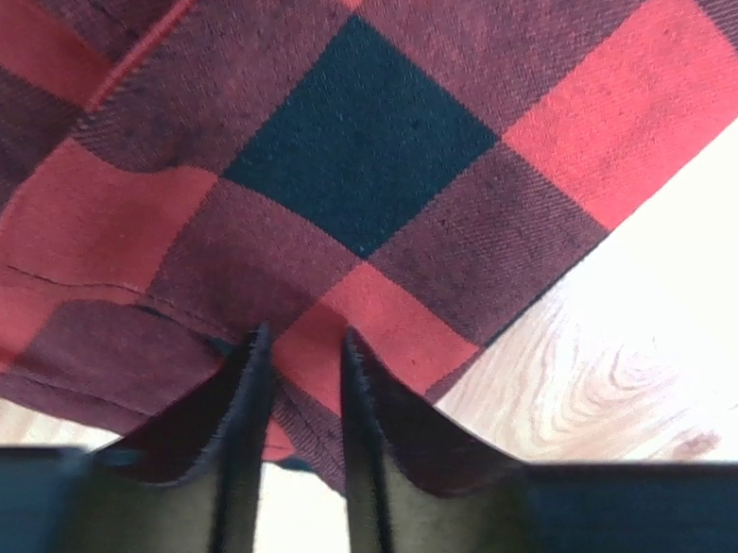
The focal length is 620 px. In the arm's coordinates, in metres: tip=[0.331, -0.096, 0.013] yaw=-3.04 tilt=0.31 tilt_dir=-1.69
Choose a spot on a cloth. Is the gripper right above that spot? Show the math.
Cloth: pixel (92, 139)
Spot straight below the gripper: (305, 339)
Offset right in the picture ≈ -0.038 m
Offset up in the picture ≈ 0.057 m
Picture right, in the arm's axes = (cos(yaw), sin(yaw)) = (cos(-3.04), sin(-3.04)) = (-0.995, -0.101)
Picture up, in the arm's axes = (-sin(yaw), cos(yaw)) = (0.101, -0.995)
Move = offset right · picture right + offset up · picture up = -0.038 · (-0.995, -0.101) + 0.057 · (0.101, -0.995) = (0.044, -0.053) m
New position = tip + move = (0.331, -0.096) + (0.044, -0.053) = (0.375, -0.149) m
Distance to move = √(0.044² + (-0.053)²) = 0.069 m
Lined up (within 0.02 m)? 0.069 ≥ 0.02, so no
